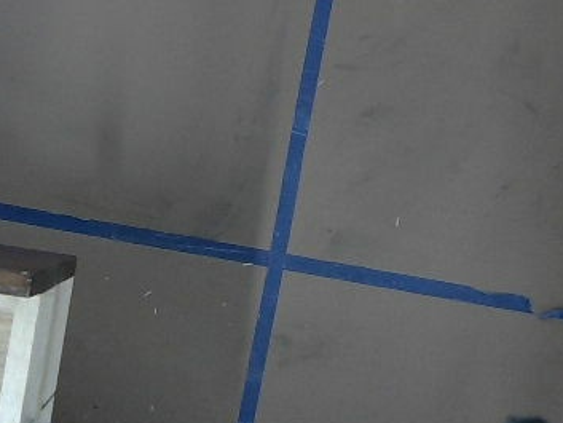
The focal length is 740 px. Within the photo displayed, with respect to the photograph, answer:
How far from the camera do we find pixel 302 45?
426mm

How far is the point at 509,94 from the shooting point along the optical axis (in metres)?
0.436

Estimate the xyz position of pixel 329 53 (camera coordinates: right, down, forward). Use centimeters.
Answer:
(2.8, -9.1, 42.7)

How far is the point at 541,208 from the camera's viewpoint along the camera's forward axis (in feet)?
1.462

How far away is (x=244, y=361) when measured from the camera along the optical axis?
448 mm

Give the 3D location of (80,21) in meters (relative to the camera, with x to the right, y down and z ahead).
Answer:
(-0.116, -0.110, 0.417)

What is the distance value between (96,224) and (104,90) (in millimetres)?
79

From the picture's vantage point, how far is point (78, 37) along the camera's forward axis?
418mm

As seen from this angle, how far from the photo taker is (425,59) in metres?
0.431

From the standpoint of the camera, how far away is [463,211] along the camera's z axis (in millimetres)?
443

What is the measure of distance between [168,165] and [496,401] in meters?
0.240

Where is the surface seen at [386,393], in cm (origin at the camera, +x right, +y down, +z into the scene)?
(6.2, 10.8, 45.5)

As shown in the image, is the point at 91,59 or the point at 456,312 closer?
the point at 91,59

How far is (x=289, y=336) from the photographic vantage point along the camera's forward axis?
1.467 feet

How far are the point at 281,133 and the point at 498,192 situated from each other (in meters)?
0.131

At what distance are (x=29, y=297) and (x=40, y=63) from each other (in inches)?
7.59

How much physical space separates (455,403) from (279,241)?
0.142 metres

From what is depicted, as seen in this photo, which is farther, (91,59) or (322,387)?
(322,387)

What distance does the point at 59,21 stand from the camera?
41.6 centimetres

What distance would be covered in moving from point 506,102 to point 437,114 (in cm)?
4.0
